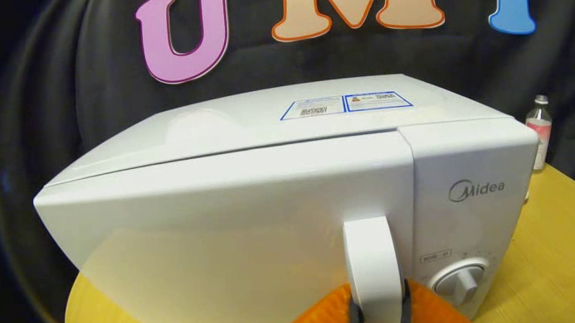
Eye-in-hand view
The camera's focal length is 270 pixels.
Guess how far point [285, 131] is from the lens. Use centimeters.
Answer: 13.9 cm.
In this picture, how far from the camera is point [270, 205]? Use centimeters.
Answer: 11.4 cm.
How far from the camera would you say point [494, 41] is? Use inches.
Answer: 15.4 in.
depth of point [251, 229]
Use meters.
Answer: 0.122 m.
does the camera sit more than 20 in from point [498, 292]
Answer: No.
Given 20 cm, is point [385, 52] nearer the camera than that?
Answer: No.
